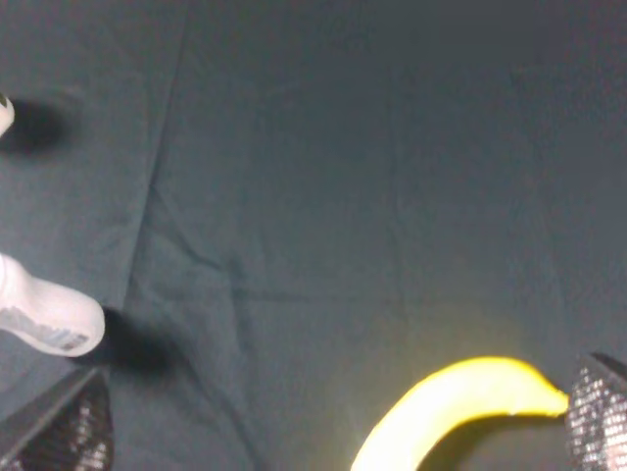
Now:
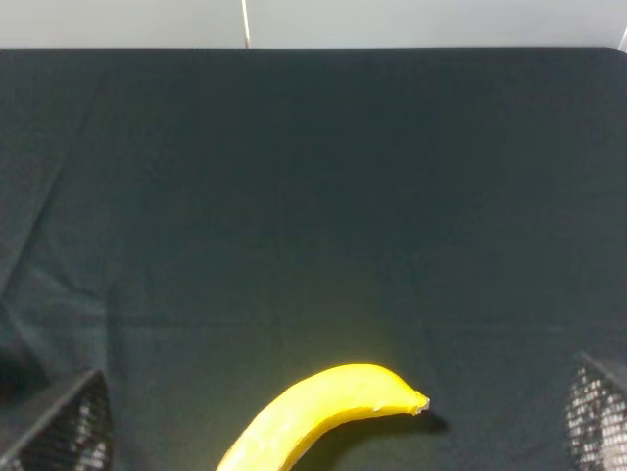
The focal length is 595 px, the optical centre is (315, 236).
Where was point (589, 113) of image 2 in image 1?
out of view
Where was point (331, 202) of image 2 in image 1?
[457, 136]
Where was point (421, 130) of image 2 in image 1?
[569, 23]
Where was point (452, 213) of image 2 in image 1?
[606, 141]
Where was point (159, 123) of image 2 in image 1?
[258, 46]
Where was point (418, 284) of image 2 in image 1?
[562, 239]
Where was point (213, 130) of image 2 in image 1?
[317, 50]
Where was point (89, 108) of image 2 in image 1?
[184, 34]
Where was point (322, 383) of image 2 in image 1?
[454, 384]
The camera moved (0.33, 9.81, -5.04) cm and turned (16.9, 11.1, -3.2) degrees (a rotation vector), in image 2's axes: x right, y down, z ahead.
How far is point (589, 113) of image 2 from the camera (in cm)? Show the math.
In image 1: out of view, so can't triangulate
Depth by eye: about 63.3 cm
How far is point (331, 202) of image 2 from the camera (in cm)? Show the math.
In image 1: (457, 136)
Lens distortion: small
With the camera's turn undone = (457, 136) rotated by (-16.9, -11.1, 3.2) degrees = (338, 318)
Shift in y = 318 - 202 = 116 px
Pixels from centre = 318 - 236 = 82 px
Depth = (focal length * move down - pixels from centre * move ahead) / shift = (595 * 9.81 - 82 * (-5.04)) / 116 = (5836.95 - (-413.28)) / 116 = 6250.23 / 116 = 53.9 cm
